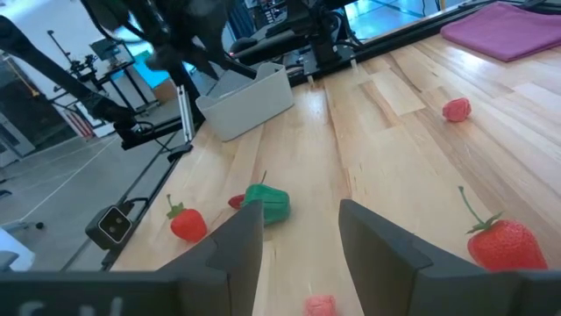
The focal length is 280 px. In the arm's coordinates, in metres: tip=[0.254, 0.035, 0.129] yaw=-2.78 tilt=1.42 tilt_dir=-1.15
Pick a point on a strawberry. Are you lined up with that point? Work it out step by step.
Strawberry: at (188, 222)
Spot straight below the gripper: below the image
Gap right in the image ≈ -0.182 m
Gap up in the image ≈ 0.182 m
Image right, in the arm's axes = (cos(yaw), sin(yaw)) = (cos(-2.78), sin(-2.78)) = (-0.935, -0.354)
Image up, in the arm's axes = (-sin(yaw), cos(yaw)) = (0.354, -0.935)
Move = gap right · image right + gap up · image up = -0.182 · (-0.935, -0.354) + 0.182 · (0.354, -0.935) = (0.235, -0.106) m
New position = tip + move = (0.254, 0.035) + (0.235, -0.106) = (0.489, -0.071) m
Length of the move = √(0.235² + (-0.106)²) = 0.258 m
Lined up (within 0.02 m)? 0.258 ≥ 0.02, so no
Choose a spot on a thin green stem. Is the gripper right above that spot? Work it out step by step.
Thin green stem: at (460, 187)
Spot straight below the gripper: below the image
Gap right in the image ≈ 0.116 m
Gap up in the image ≈ 0.137 m
Image right, in the arm's axes = (cos(yaw), sin(yaw)) = (cos(-2.78), sin(-2.78)) = (-0.935, -0.354)
Image up, in the arm's axes = (-sin(yaw), cos(yaw)) = (0.354, -0.935)
Move = gap right · image right + gap up · image up = 0.116 · (-0.935, -0.354) + 0.137 · (0.354, -0.935) = (-0.060, -0.169) m
New position = tip + move = (0.254, 0.035) + (-0.060, -0.169) = (0.194, -0.134) m
Length of the move = √((-0.060)² + (-0.169)²) = 0.179 m
Lined up (within 0.02 m)? 0.179 ≥ 0.02, so no
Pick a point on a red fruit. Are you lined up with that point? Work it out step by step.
Red fruit: at (234, 202)
Spot straight below the gripper: below the image
Gap right in the image ≈ -0.130 m
Gap up in the image ≈ 0.215 m
Image right, in the arm's axes = (cos(yaw), sin(yaw)) = (cos(-2.78), sin(-2.78)) = (-0.935, -0.354)
Image up, in the arm's axes = (-sin(yaw), cos(yaw)) = (0.354, -0.935)
Move = gap right · image right + gap up · image up = -0.130 · (-0.935, -0.354) + 0.215 · (0.354, -0.935) = (0.198, -0.155) m
New position = tip + move = (0.254, 0.035) + (0.198, -0.155) = (0.452, -0.120) m
Length of the move = √(0.198² + (-0.155)²) = 0.251 m
Lined up (within 0.02 m)? 0.251 ≥ 0.02, so no
